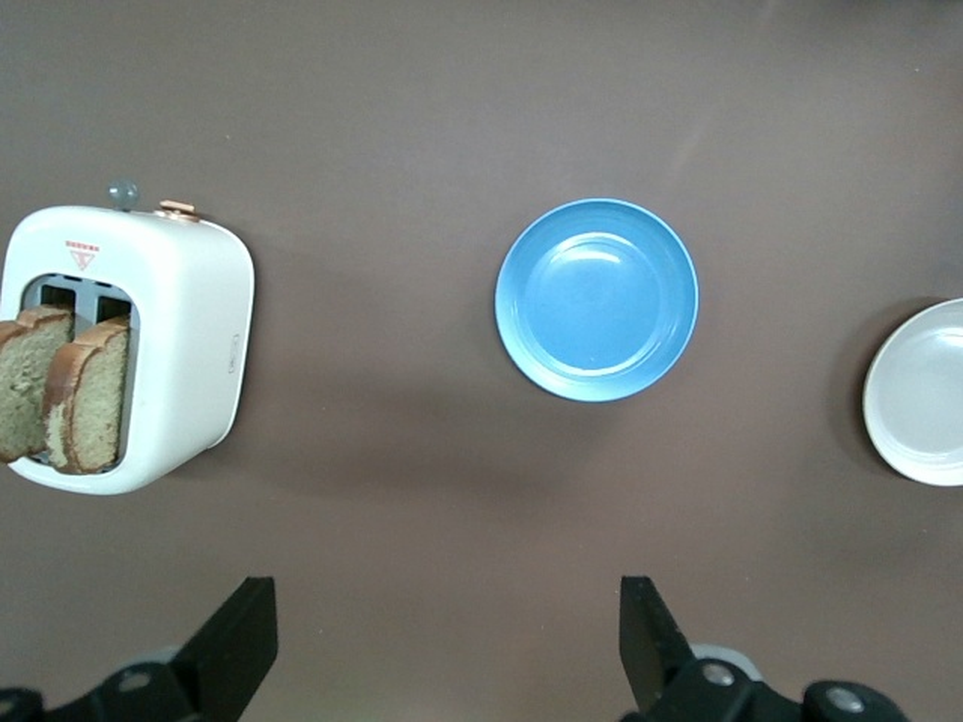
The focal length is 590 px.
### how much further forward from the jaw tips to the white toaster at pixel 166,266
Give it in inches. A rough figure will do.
Around 11 in

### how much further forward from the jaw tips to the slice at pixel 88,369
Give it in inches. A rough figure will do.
Around 9 in

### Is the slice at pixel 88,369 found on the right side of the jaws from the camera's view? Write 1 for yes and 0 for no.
0

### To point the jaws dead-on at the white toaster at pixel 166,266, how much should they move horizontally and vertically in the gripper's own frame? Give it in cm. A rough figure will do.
Left 23 cm, then up 11 cm

